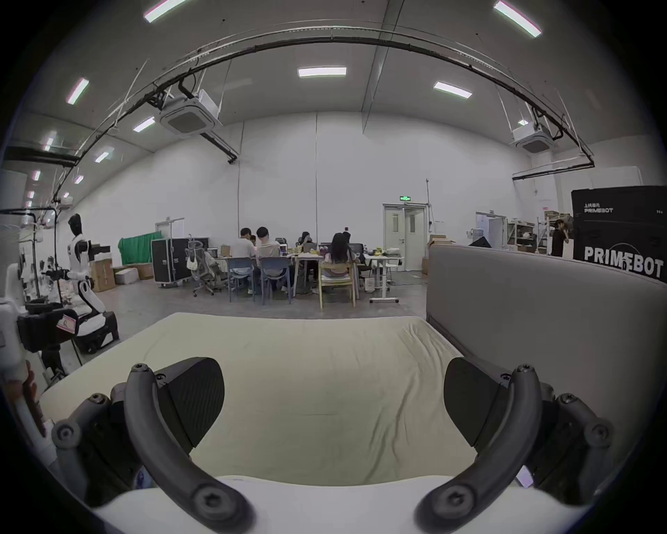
Work out how far pixel <467, 326> is from the camera's viewpoint. Tell me briefly. Close to 2.5 feet.
I'd like to know which is nearer the camera: pixel <407, 101> or pixel <319, 335>. Tell me briefly. I'd say pixel <319, 335>.
From where this photo was taken, how far away is pixel <256, 230>? Tell me briefly. Roughly 19.7 feet from the viewpoint.
camera to pixel <291, 171> distance pls
Tell me briefly. It's roughly 18.9 feet from the lens.
What's the distance from my viewpoint to pixel <392, 162>? Tell me briefly. Close to 18.9 feet.
At what distance from the camera does pixel <417, 159> appear? Tell me briefly. Its depth is about 18.8 feet.
